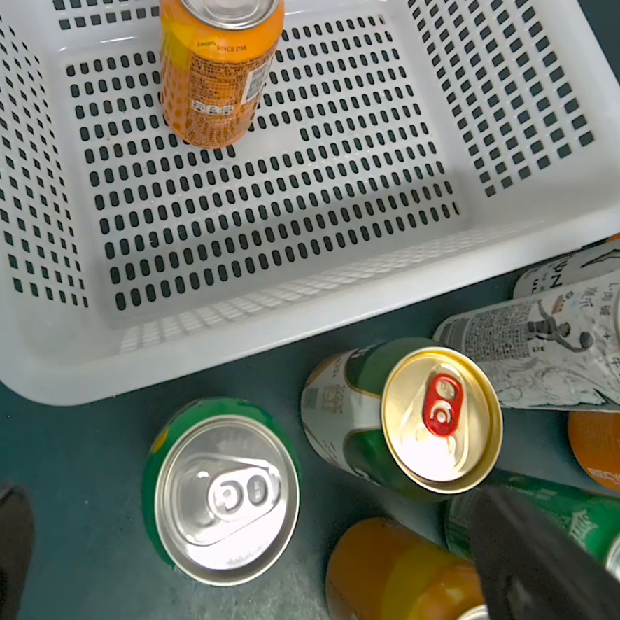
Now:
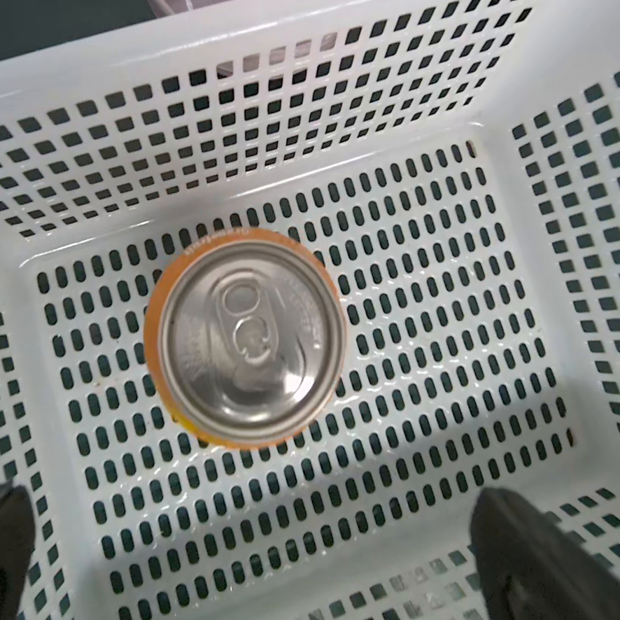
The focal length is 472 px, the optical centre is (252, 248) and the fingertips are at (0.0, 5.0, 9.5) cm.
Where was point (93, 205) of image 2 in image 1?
[114, 6]
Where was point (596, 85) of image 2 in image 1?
out of view
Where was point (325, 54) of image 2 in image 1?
out of view
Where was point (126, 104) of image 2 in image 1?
out of view
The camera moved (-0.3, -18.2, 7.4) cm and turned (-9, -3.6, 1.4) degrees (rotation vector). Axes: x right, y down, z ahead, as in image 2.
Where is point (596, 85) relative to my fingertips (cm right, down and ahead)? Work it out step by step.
Match in image 1: out of view, so can't triangulate
Depth ~ 21.8 cm
Right of the camera ~ 15.9 cm
Down from the camera ~ -7.0 cm
From the fingertips = (right, down, depth) - fingertips = (15.9, -7.0, 21.8) - (0.0, 5.0, 9.5) = (15.9, -12.0, 12.3) cm
Between the fingers? no
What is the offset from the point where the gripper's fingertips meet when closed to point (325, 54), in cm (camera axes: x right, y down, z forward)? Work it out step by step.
Match in image 1: out of view, so can't triangulate
Depth ~ 18.5 cm
Right of the camera ~ 2.8 cm
Down from the camera ~ -7.1 cm
From the fingertips = (right, down, depth) - fingertips = (2.8, -7.1, 18.5) - (0.0, 5.0, 9.5) = (2.8, -12.1, 9.0) cm
Between the fingers? no
